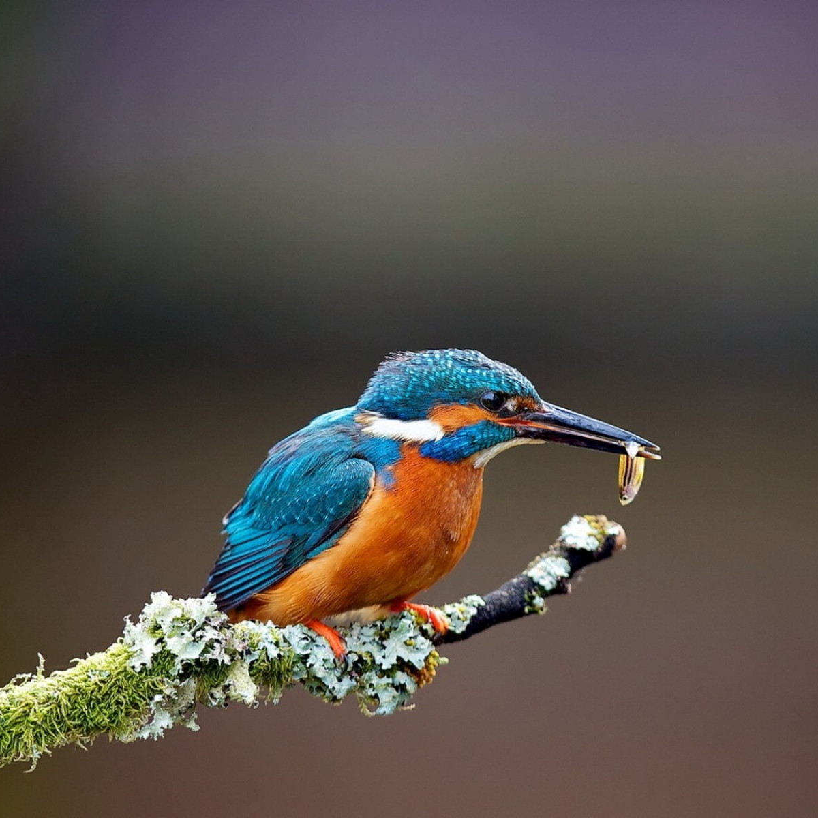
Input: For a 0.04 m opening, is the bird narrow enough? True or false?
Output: False
